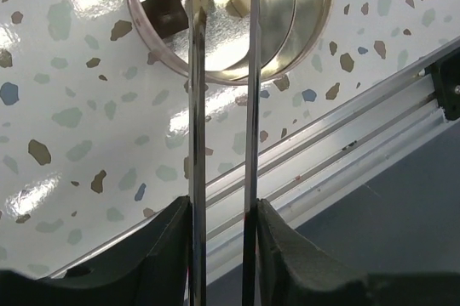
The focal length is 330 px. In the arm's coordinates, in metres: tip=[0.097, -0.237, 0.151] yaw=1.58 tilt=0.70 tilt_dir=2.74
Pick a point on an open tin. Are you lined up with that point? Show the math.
Open tin: pixel (316, 29)
Where the gripper would land if lowered straight down: (174, 145)
Offset right in the picture: about 0.093 m
Offset up in the picture: about 0.091 m
Picture right, in the arm's axes = (cos(yaw), sin(yaw)) = (cos(1.58), sin(1.58)) = (-0.009, 1.000)
Picture up, in the arm's axes = (-sin(yaw), cos(yaw)) = (-1.000, -0.009)
Move = offset right * picture right + offset up * picture up = 0.093 * (-0.009, 1.000) + 0.091 * (-1.000, -0.009) = (-0.092, 0.092) m
Target = tip + move = (0.097, -0.237) + (-0.092, 0.092) = (0.005, -0.145) m
Length of the move = sqrt((-0.092)^2 + 0.092^2) = 0.130 m
Lined up (within 0.02 m)? 0.130 >= 0.02, so no
